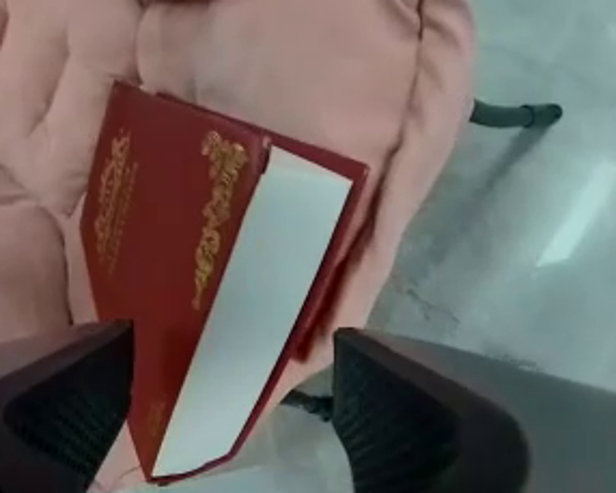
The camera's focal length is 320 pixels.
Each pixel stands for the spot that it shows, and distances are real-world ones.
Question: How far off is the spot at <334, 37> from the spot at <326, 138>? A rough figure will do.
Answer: 44 mm.

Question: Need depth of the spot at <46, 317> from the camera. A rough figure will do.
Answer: 289 mm.

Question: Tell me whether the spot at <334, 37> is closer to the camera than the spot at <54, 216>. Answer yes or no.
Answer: Yes.

